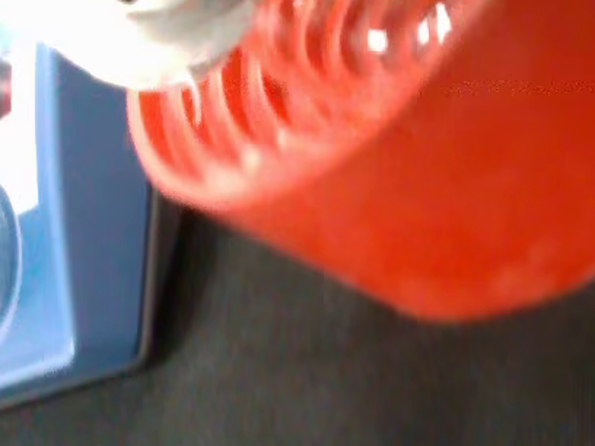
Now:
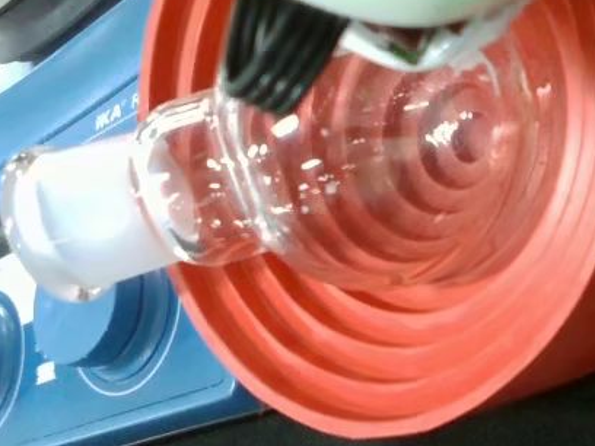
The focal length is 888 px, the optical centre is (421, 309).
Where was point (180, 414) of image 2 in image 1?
[27, 382]
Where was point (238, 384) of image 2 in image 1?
[75, 352]
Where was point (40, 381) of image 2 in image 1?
out of view
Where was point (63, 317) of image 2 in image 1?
out of view
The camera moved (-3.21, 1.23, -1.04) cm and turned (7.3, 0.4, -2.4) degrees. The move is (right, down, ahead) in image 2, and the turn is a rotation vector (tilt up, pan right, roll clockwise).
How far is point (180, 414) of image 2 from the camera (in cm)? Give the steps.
Match in image 1: (27, 382)
Lens distortion: small
Corrected for the turn = (27, 382) rotated by (-7.3, -0.4, 2.4) degrees = (7, 481)
Parallax in x = 7 - 180 = -173 px
Pixels from centre = 7 - 421 = -414 px
Depth = (focal length * move right - pixels from centre * move ahead) / parallax = (888 * (-3.21) - (-414) * (-1.04)) / (-173) = (-2850.48 - 430.56) / (-173) = -3281.04 / (-173) = 19.0 cm
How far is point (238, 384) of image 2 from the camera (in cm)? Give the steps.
Match in image 1: (75, 352)
Lens distortion: small
Corrected for the turn = (75, 352) rotated by (-7.3, -0.4, 2.4) degrees = (59, 452)
Parallax in x = 59 - 238 = -179 px
Pixels from centre = 59 - 421 = -362 px
Depth = (focal length * move right - pixels from centre * move ahead) / parallax = (888 * (-3.21) - (-362) * (-1.04)) / (-179) = (-2850.48 - 376.48) / (-179) = -3226.96 / (-179) = 18.0 cm
